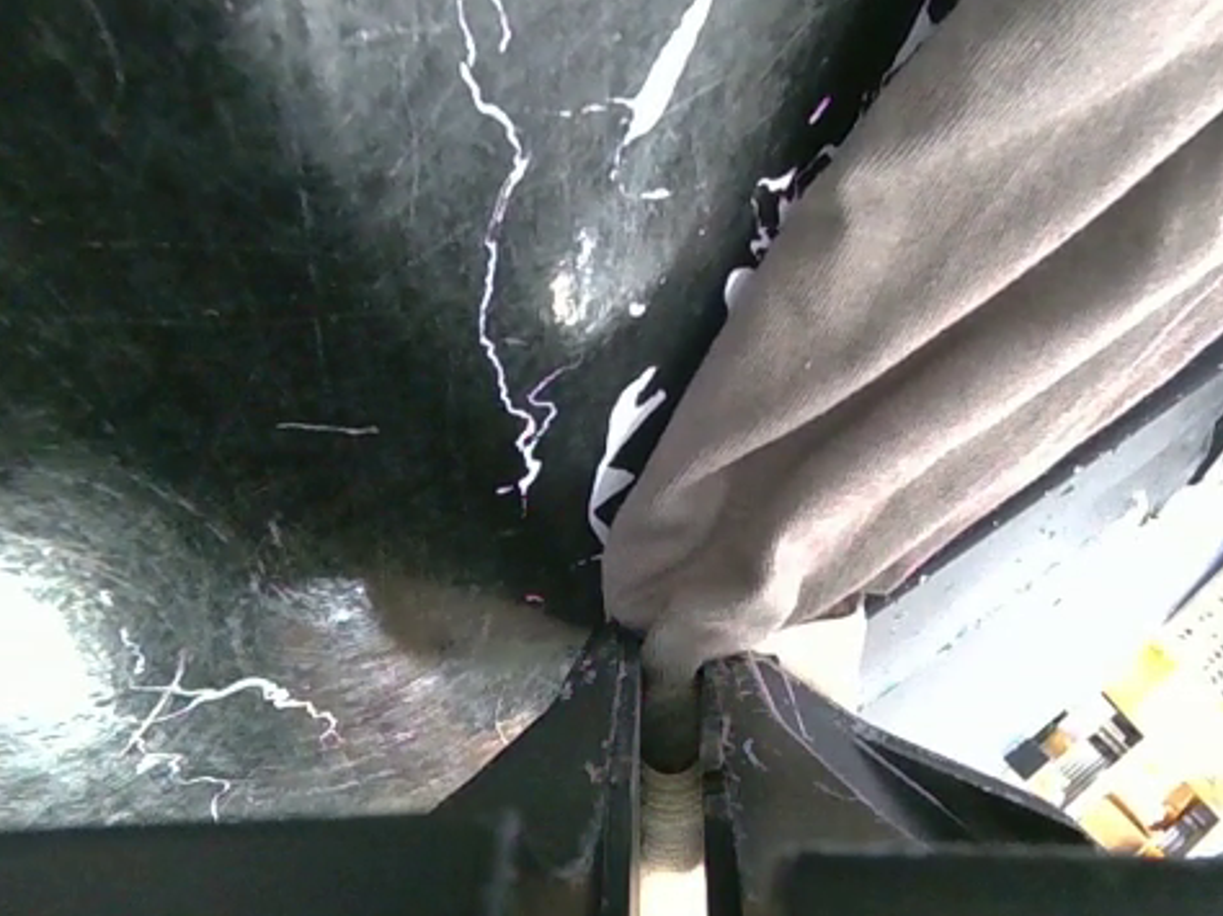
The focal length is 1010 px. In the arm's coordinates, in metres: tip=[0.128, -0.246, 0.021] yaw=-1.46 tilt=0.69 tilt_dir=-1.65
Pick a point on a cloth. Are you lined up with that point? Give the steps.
Cloth: at (1185, 76)
Spot straight below the gripper: (636, 586)
Gap right in the picture ≈ 0.070 m
Gap up in the picture ≈ 0.067 m
Picture right, in the arm's axes = (cos(yaw), sin(yaw)) = (cos(-1.46), sin(-1.46)) = (0.111, -0.994)
Picture up, in the arm's axes = (-sin(yaw), cos(yaw)) = (0.994, 0.111)
Move = gap right × picture right + gap up × picture up = 0.070 × (0.111, -0.994) + 0.067 × (0.994, 0.111) = (0.074, -0.062) m
Target = tip + move = (0.128, -0.246) + (0.074, -0.062) = (0.202, -0.308) m
Distance to move = √(0.074² + (-0.062)²) = 0.097 m
Lined up (within 0.02 m)? 0.097 ≥ 0.02, so no
